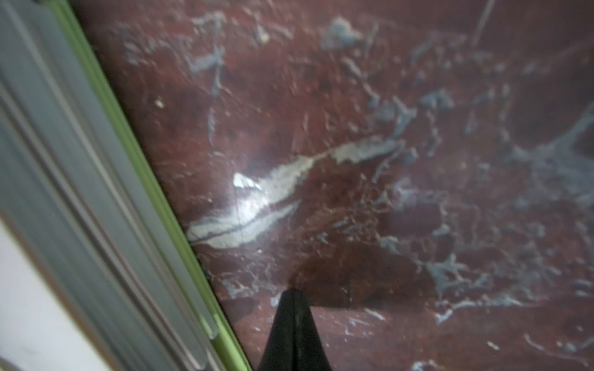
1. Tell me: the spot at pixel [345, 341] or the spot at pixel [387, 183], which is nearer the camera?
The spot at pixel [387, 183].
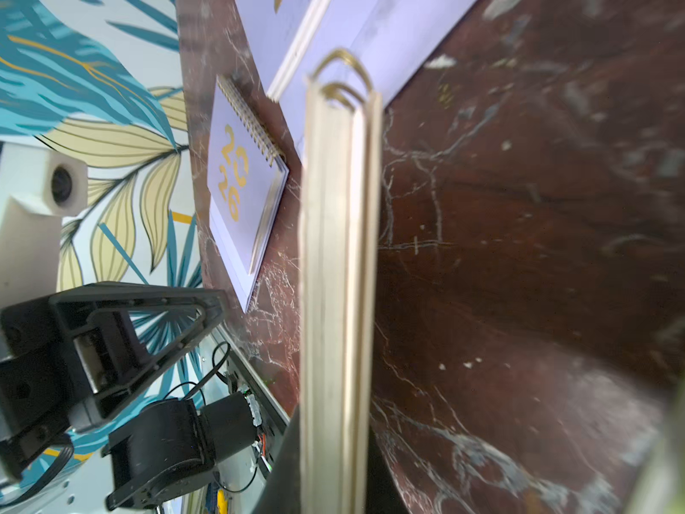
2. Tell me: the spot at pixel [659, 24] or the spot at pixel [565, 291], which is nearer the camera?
The spot at pixel [659, 24].
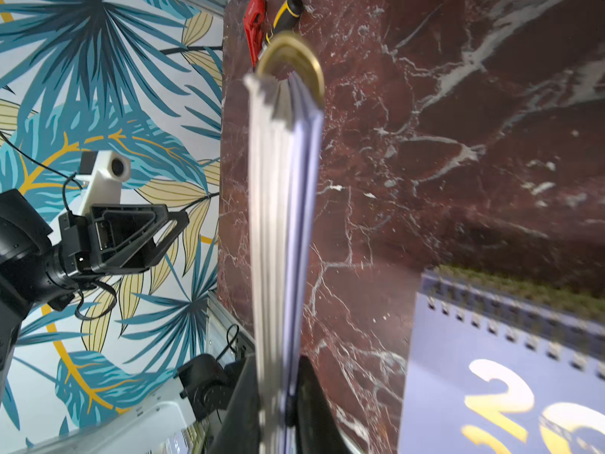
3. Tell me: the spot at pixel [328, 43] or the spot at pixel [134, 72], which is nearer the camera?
The spot at pixel [328, 43].
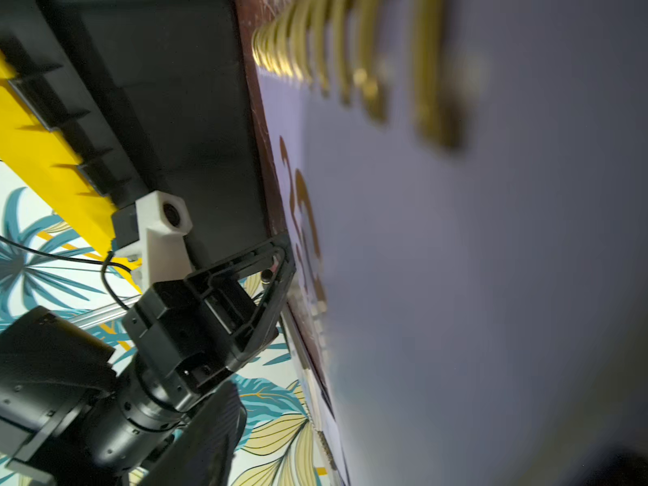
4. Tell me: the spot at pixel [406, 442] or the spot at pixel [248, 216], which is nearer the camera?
The spot at pixel [406, 442].
